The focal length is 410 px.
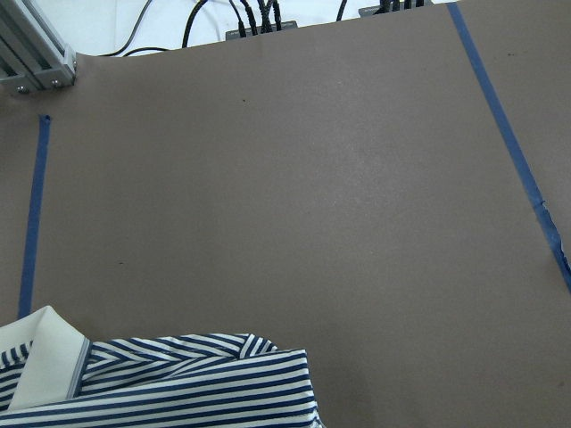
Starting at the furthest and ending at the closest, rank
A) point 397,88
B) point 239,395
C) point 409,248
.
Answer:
point 397,88, point 409,248, point 239,395

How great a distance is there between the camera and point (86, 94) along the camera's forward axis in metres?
0.392

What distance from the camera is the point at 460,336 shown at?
0.282 meters

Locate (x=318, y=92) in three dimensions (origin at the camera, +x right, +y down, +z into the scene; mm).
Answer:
(29, -110, 377)

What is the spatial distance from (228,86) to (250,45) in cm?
5.3

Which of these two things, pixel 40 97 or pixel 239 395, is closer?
pixel 239 395

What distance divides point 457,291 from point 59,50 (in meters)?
0.395

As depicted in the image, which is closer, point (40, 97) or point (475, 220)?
point (475, 220)

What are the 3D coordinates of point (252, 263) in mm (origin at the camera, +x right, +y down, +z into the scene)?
(-26, 39, 315)

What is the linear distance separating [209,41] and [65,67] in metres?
0.227

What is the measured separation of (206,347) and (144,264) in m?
0.084

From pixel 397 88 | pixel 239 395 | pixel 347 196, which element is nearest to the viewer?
pixel 239 395

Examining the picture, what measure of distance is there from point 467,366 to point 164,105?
32.8 cm

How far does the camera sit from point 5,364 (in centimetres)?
28.7

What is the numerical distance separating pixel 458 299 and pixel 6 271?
0.346 meters

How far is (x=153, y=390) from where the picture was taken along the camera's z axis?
0.265m

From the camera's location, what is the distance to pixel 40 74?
1.230ft

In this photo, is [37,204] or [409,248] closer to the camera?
[409,248]

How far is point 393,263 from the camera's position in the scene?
1.007 feet

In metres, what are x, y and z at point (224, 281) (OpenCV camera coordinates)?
(-0.047, 0.052, 0.311)

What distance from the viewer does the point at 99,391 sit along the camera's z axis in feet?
0.931

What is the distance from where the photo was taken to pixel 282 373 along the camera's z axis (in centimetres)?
26.0

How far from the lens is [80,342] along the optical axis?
290 millimetres
